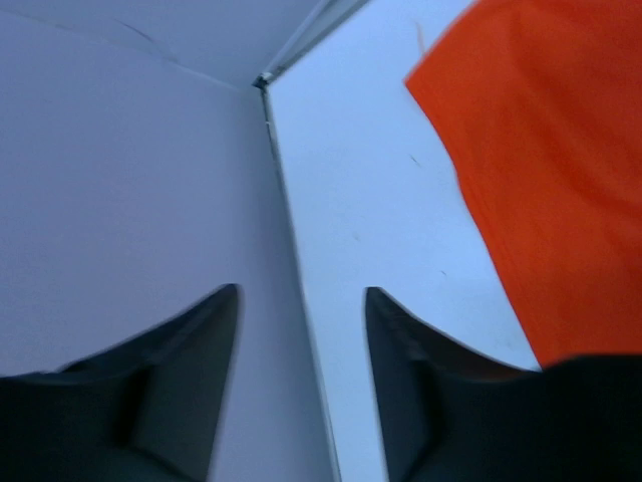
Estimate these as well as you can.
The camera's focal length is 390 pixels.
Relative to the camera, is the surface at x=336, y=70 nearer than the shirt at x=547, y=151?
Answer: No
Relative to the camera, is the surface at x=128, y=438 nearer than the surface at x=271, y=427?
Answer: Yes
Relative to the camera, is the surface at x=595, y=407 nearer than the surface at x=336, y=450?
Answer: Yes
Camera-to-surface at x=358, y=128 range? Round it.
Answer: 47 centimeters.
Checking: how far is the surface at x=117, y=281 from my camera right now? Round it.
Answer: Roughly 41 centimeters from the viewpoint.
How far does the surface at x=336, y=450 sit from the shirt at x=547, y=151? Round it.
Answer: It's about 41 centimeters.
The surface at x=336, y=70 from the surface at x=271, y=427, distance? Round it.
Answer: That's roughly 46 centimeters.
